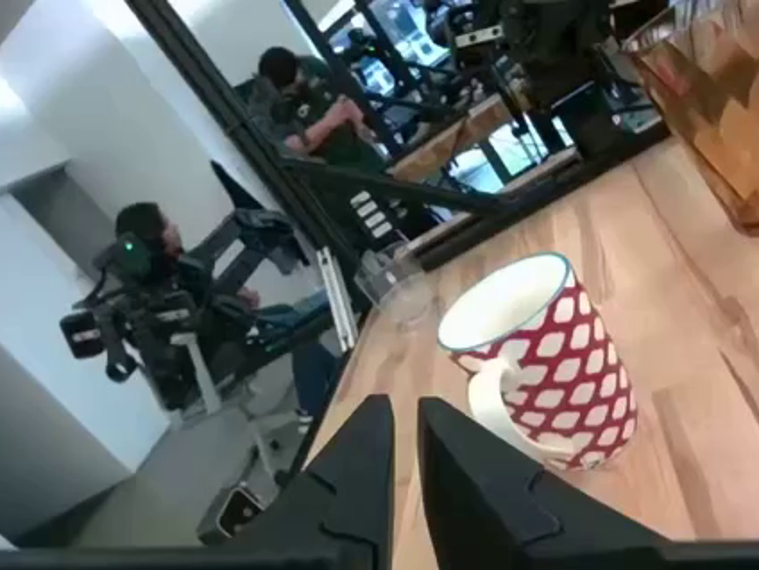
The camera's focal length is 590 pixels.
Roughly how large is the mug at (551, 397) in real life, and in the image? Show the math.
Real size ~ 12.3 cm
Edges: (494, 273), (583, 467)
Size in pixels = sqrt((583 - 494)**2 + (467 - 273)**2) = 213 px
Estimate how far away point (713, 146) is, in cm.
37.4
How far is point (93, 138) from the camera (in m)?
4.511
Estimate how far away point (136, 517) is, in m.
3.310
